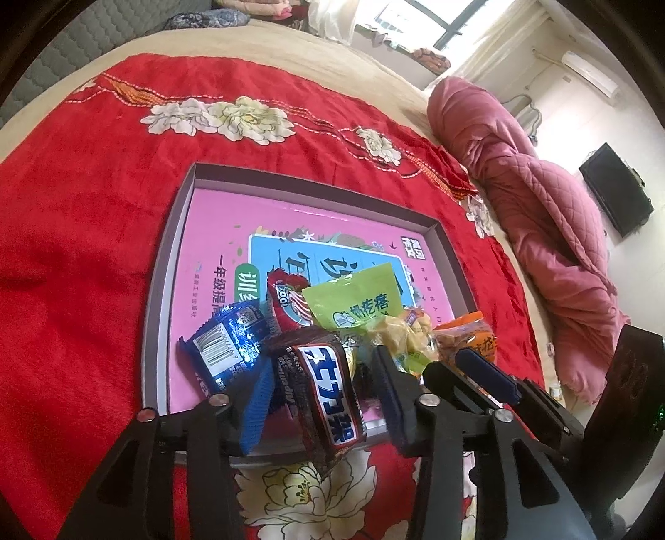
Question: Which is at a greater distance from the camera, the dark chocolate bar at (328,395) or the spot at pixel (303,256)?
Answer: The spot at pixel (303,256).

Question: Farther one, the spot at pixel (410,74) or the spot at pixel (180,344)?
Answer: The spot at pixel (410,74).

Question: So how far away from us is the spot at pixel (196,422) in this picture?
Answer: 6.3cm.

Question: Of the two, the spot at pixel (494,204) and the spot at pixel (307,426), which one is farther back?
Answer: The spot at pixel (494,204).

